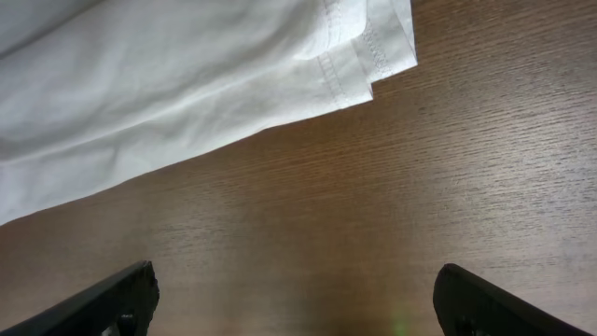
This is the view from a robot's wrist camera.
Input: the white cloth seen at (159, 78) less than 10 cm from the end effector fingertips
(Y/N)
Output: N
